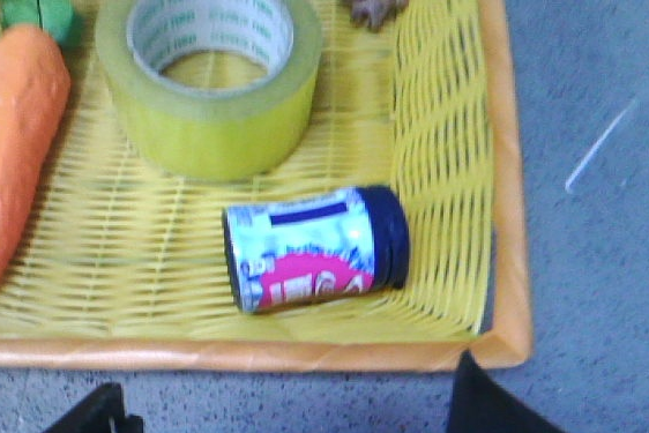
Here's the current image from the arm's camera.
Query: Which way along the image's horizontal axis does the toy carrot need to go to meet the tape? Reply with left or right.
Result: right
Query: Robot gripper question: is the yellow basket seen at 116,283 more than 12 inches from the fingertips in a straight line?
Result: no
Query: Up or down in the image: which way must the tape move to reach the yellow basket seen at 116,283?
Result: down
